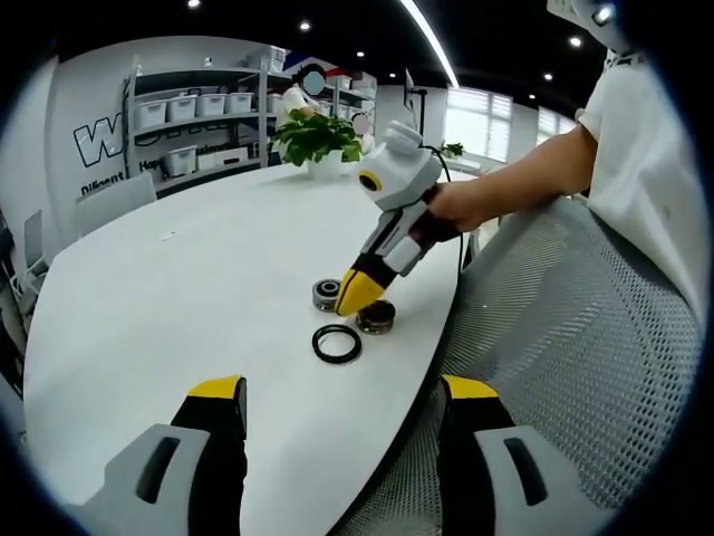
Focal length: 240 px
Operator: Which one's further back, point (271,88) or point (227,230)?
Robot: From the camera's viewpoint, the farther of point (271,88) and point (227,230) is point (271,88).
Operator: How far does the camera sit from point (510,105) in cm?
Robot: The depth of point (510,105) is 344.9cm.
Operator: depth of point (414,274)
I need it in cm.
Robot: From where the picture was taken, point (414,274) is about 34.4cm away.
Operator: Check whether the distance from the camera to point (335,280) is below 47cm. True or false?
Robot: True.
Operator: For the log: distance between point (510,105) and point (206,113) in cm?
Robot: Measured in 3D, the distance from point (510,105) to point (206,113) is 588.2cm.
